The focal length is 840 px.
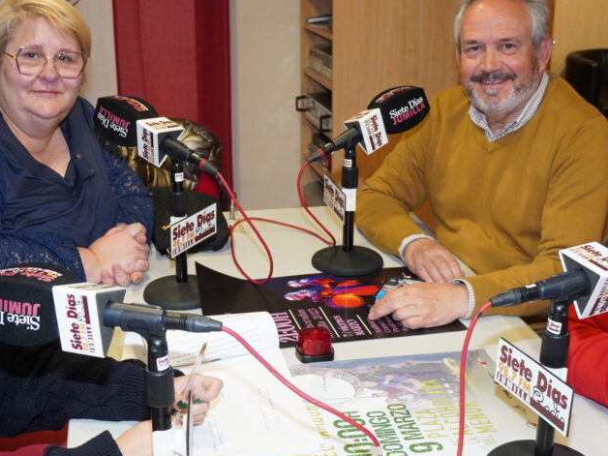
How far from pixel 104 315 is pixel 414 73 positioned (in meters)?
3.00

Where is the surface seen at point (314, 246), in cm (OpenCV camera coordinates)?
(2, 5, 206)

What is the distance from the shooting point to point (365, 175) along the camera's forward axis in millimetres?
3661

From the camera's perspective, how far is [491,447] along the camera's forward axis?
4.06 feet

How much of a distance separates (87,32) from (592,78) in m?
3.79

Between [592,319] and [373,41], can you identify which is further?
[373,41]

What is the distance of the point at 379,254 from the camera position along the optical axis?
6.50 ft

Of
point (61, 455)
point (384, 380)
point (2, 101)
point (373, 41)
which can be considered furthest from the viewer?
point (373, 41)

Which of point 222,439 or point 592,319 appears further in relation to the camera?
point 592,319

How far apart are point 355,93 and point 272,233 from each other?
170cm

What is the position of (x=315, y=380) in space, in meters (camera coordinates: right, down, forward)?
(0.02, 0.25, 1.39)

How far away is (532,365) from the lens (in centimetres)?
110

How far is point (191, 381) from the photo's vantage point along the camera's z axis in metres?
0.94

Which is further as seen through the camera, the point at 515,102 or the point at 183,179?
the point at 515,102

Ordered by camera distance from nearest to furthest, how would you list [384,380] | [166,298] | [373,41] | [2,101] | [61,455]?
[61,455] < [384,380] < [166,298] < [2,101] < [373,41]

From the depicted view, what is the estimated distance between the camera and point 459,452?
116 centimetres

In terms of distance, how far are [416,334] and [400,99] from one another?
0.55 meters

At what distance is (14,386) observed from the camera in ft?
4.63

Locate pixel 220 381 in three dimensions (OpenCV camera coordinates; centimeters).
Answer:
(-13, 25, 133)

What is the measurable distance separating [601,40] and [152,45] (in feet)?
10.1

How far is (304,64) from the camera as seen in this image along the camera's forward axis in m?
4.30

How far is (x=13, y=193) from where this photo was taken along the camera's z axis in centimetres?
197

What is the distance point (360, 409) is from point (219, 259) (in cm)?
74
